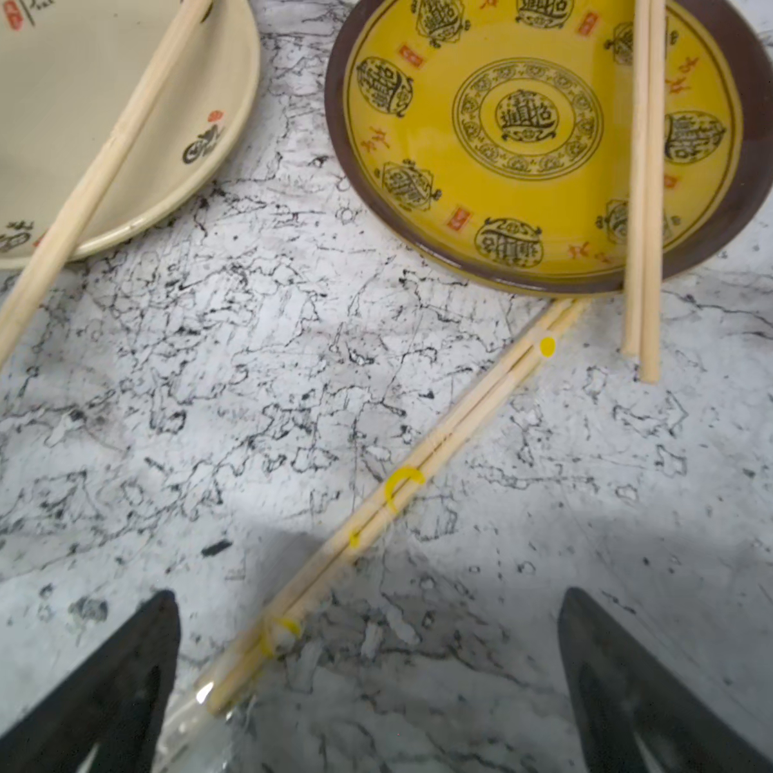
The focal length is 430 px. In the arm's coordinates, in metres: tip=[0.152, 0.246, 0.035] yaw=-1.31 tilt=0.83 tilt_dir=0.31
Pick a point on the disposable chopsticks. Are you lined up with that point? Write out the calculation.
Disposable chopsticks: pixel (389, 495)
Where the gripper would land if lowered vertically: (378, 607)
Gap right in the picture ≈ 0.003 m
Gap up in the picture ≈ 0.027 m
Picture right, in the arm's axes = (cos(yaw), sin(yaw)) = (cos(-1.31), sin(-1.31)) = (0.258, -0.966)
Picture up, in the arm's axes = (-sin(yaw), cos(yaw)) = (0.966, 0.258)
Move = gap right × picture right + gap up × picture up = 0.003 × (0.258, -0.966) + 0.027 × (0.966, 0.258) = (0.027, 0.004) m
New position = tip + move = (0.152, 0.246) + (0.027, 0.004) = (0.179, 0.250) m
Distance to move = √(0.027² + 0.004²) = 0.027 m
Lined up (within 0.02 m)? 0.027 ≥ 0.02, so no
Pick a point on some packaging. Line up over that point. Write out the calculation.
Packaging: pixel (185, 730)
Where the gripper would land if lowered vertically: (378, 607)
Gap right in the picture ≈ -0.051 m
Gap up in the picture ≈ -0.028 m
Picture right, in the arm's axes = (cos(yaw), sin(yaw)) = (cos(-1.31), sin(-1.31)) = (0.258, -0.966)
Picture up, in the arm's axes = (-sin(yaw), cos(yaw)) = (0.966, 0.258)
Move = gap right × picture right + gap up × picture up = -0.051 × (0.258, -0.966) + (-0.028) × (0.966, 0.258) = (-0.040, 0.042) m
New position = tip + move = (0.152, 0.246) + (-0.040, 0.042) = (0.112, 0.288) m
Distance to move = √((-0.040)² + 0.042²) = 0.058 m
Lined up before moving (within 0.02 m)? 0.058 ≥ 0.02, so no
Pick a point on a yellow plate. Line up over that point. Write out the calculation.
Yellow plate: pixel (503, 277)
Where the gripper would land if lowered vertically: (378, 607)
Gap right in the picture ≈ 0.038 m
Gap up in the picture ≈ 0.086 m
Picture right, in the arm's axes = (cos(yaw), sin(yaw)) = (cos(-1.31), sin(-1.31)) = (0.258, -0.966)
Picture up, in the arm's axes = (-sin(yaw), cos(yaw)) = (0.966, 0.258)
Move = gap right × picture right + gap up × picture up = 0.038 × (0.258, -0.966) + 0.086 × (0.966, 0.258) = (0.093, -0.015) m
New position = tip + move = (0.152, 0.246) + (0.093, -0.015) = (0.245, 0.231) m
Distance to move = √(0.093² + (-0.015)²) = 0.094 m
Lined up before moving (within 0.02 m)? 0.094 ≥ 0.02, so no
